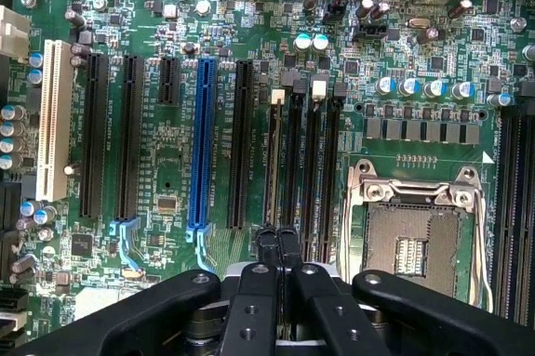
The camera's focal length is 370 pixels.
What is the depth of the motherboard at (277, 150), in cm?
20.1
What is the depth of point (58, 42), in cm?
19.0
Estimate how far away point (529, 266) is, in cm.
19.3
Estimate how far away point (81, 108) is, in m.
0.205
